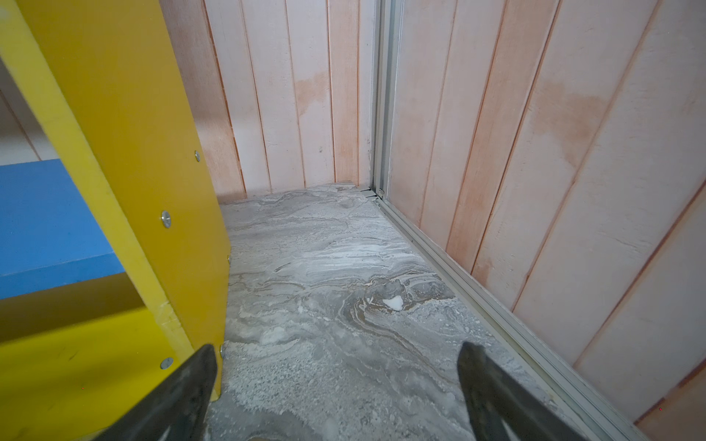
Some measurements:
Input: Between the yellow side panel near (146, 153) and the point at (621, 424), what's the distance? Reply in plain English.
Output: The yellow side panel near (146, 153) and the point at (621, 424) sit about 41.3 centimetres from each other.
Input: what is distance of the yellow side panel near (146, 153) to the camera
Reply in plain English.
Output: Relative to the camera, the yellow side panel near (146, 153) sits at a depth of 15.2 centimetres.
Input: How far is the point at (259, 43) from the point at (135, 361)? Reply in plain English.
Output: The segment joining the point at (259, 43) and the point at (135, 361) has a length of 42.4 centimetres.
Input: What depth does the camera see the point at (117, 268) at? Reply in plain English.
Output: The estimated depth of the point at (117, 268) from the camera is 13.1 centimetres.
Input: How far apart are the point at (380, 352) and the point at (450, 171) in real space, point to point? Reply in plain English.
Output: The distance from the point at (380, 352) to the point at (450, 171) is 26.9 centimetres.
Input: what is distance of the point at (621, 424) to the camera
Reply in plain English.
Output: Measured from the camera, the point at (621, 424) is 20.9 centimetres away.
Input: The point at (156, 104) or the point at (135, 361), farther from camera? Reply in plain English.
Output: In this photo, of the point at (156, 104) and the point at (135, 361), the more distant one is the point at (135, 361).
Input: Tell me the distance from the viewpoint to the point at (259, 43). Reply in plain English.
Output: From where the picture was taken, the point at (259, 43) is about 39.7 centimetres away.
